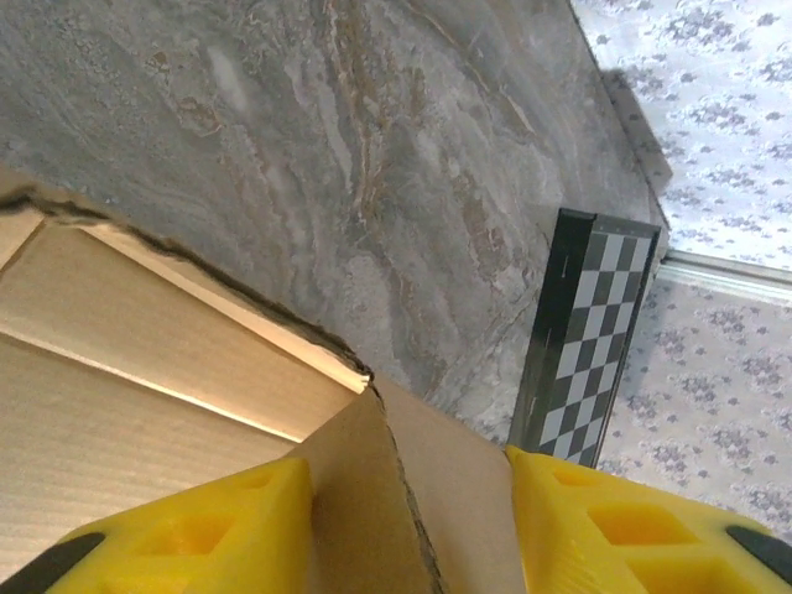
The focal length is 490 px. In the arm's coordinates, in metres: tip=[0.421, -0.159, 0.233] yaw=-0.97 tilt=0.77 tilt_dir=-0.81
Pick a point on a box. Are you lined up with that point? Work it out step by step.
Box: pixel (157, 378)
Going straight down, the gripper lands at: (129, 281)
Error right in the picture ≈ 0.005 m
Error up in the picture ≈ -0.052 m
Picture right, in the arm's axes = (cos(yaw), sin(yaw)) = (cos(-0.97), sin(-0.97)) = (0.565, -0.825)
Picture up, in the arm's axes = (-sin(yaw), cos(yaw)) = (0.825, 0.565)
Move = error right × picture right + error up × picture up = 0.005 × (0.565, -0.825) + (-0.052) × (0.825, 0.565) = (-0.040, -0.034) m
New position = tip + move = (0.421, -0.159) + (-0.040, -0.034) = (0.381, -0.193) m
Length of the move = √((-0.040)² + (-0.034)²) = 0.052 m
Lined up (within 0.02 m)? 0.052 ≥ 0.02, so no
